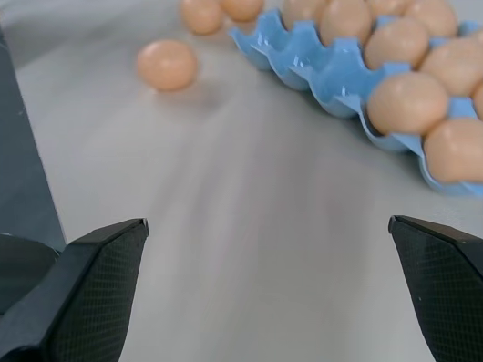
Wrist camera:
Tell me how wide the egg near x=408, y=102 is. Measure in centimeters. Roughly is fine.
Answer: About 5 cm.
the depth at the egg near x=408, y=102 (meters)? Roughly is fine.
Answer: About 0.20 m.
